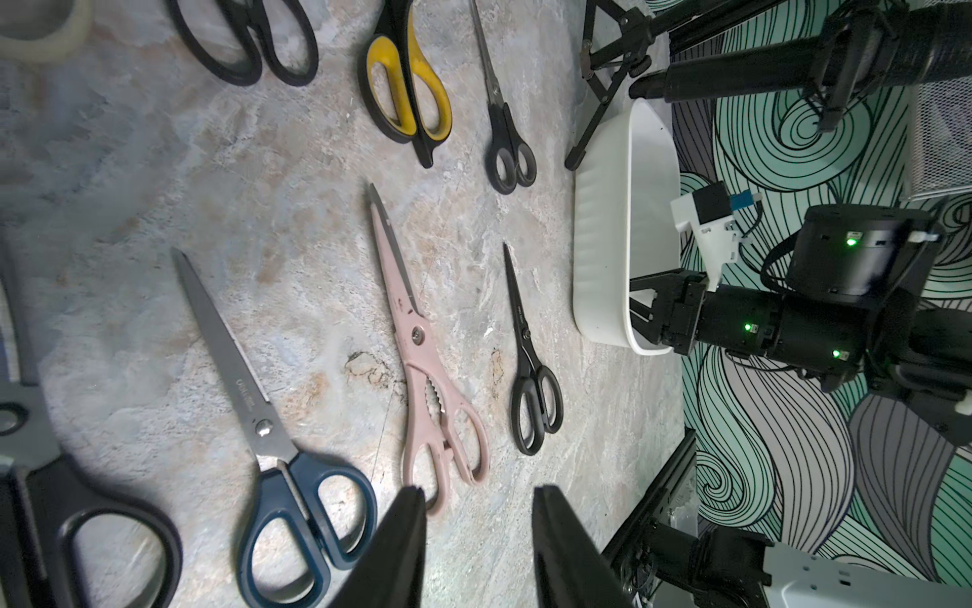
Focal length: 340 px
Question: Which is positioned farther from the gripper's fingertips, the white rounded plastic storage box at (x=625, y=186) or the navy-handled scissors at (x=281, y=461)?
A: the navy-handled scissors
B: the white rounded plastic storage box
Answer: B

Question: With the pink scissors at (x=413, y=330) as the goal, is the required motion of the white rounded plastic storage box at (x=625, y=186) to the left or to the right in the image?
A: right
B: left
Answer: B

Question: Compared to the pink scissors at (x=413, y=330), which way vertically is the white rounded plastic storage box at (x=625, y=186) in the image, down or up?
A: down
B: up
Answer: B

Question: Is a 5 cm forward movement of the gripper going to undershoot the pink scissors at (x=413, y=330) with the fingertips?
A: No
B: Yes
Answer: B

